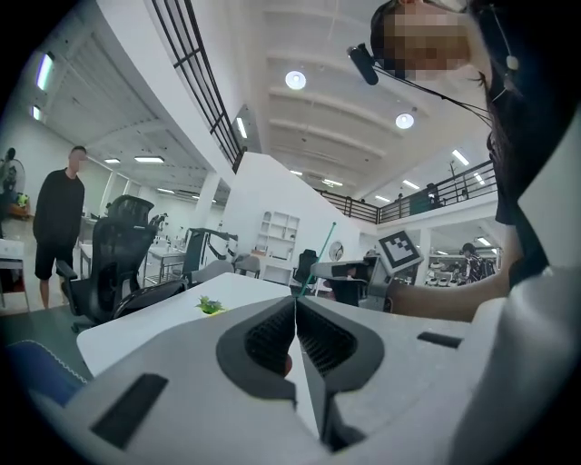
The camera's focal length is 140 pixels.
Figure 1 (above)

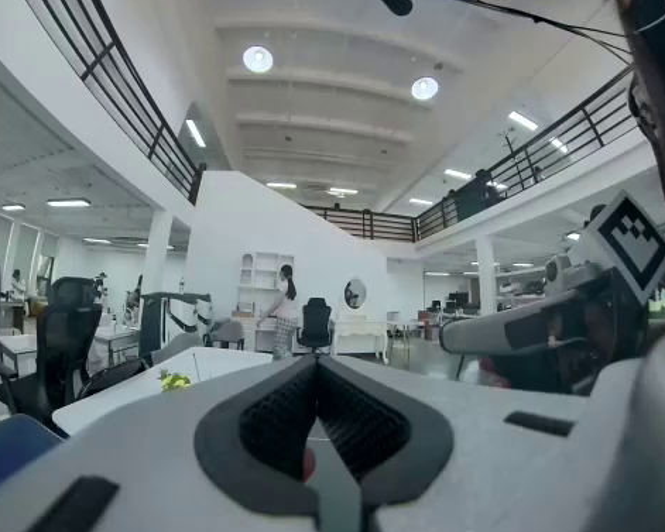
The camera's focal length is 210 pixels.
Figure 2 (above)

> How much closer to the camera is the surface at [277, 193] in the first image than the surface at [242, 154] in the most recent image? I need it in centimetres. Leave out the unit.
255
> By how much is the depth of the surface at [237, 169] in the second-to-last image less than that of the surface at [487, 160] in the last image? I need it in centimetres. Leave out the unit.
202
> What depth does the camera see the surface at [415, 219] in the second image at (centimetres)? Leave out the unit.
626
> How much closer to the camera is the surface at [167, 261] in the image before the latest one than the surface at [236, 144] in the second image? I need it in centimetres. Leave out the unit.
356
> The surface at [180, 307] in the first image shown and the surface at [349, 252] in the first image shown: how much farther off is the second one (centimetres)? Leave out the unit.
327
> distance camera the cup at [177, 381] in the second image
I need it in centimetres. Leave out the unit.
51
